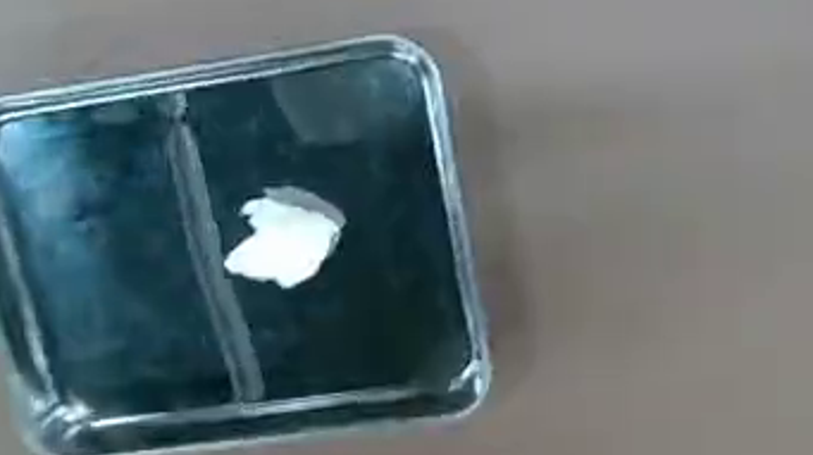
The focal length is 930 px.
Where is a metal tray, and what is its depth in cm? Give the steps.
Position in the image: (98, 194)
Edge pixels: (185, 70), (245, 442)
Size in pixels = sqrt((245 - 185)^2 + (442 - 70)^2) = 377 px
Real size: about 20.6 cm
Distance = focal length * real size / size in pixels = 930 * 20.6 / 377 = 50.8 cm
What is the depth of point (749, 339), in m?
0.48
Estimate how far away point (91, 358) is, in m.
0.51
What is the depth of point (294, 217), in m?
0.48
